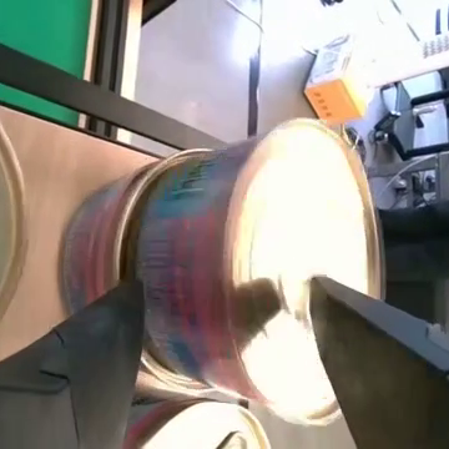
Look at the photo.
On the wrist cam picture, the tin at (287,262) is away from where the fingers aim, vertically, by one centimetre up.
